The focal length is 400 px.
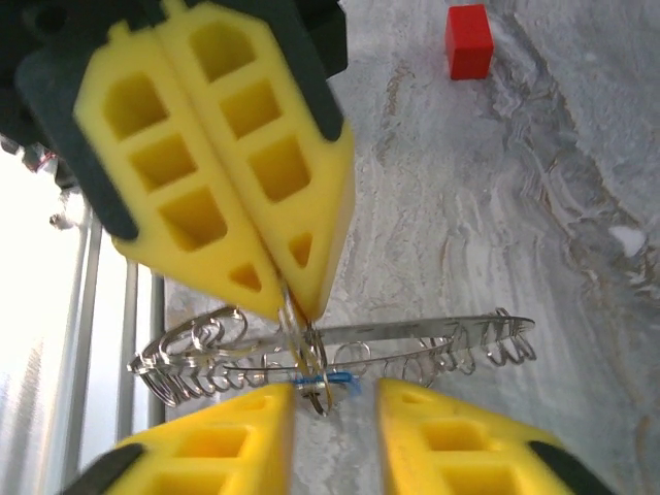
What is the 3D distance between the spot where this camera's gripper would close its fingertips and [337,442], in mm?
129

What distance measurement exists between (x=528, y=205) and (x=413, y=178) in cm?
7.8

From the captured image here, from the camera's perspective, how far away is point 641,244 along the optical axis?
0.792 ft

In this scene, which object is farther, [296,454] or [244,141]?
[296,454]

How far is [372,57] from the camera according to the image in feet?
1.195

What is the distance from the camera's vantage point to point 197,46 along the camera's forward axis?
7.5cm

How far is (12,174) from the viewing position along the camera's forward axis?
1.113 feet

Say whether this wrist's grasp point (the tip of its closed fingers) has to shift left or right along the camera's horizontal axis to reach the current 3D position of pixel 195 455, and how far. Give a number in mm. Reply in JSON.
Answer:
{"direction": "left", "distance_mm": 25}

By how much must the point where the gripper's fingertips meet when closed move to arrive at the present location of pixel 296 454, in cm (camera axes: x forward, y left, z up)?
(11.2, 1.9, -7.0)

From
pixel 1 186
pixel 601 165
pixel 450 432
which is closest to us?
pixel 450 432

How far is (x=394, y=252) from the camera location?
259 mm

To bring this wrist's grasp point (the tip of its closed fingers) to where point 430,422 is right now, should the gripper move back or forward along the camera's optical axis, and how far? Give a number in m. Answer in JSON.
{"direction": "back", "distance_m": 0.022}

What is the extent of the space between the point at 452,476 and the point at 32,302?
12.07 inches

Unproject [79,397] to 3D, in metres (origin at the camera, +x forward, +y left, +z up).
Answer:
(0.234, 0.148, -0.088)

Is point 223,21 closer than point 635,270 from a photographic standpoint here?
Yes

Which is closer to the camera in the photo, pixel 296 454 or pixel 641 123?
pixel 296 454

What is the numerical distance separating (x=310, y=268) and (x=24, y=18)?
0.074 m

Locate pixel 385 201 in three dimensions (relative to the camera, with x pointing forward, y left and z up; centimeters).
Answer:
(28.0, -3.7, 3.2)

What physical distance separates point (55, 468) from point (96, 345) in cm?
6.8

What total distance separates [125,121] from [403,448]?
7.7 centimetres

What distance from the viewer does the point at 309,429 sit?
0.210 meters

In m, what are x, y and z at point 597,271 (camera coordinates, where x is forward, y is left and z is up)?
(0.236, -0.157, -0.014)

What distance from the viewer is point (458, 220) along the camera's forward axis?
26.6cm

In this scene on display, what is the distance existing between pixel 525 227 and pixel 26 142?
25.5 cm

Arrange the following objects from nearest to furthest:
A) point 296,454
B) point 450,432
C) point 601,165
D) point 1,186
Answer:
point 450,432 < point 296,454 < point 601,165 < point 1,186

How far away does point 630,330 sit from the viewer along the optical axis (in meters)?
0.217

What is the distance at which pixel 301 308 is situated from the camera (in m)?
0.082
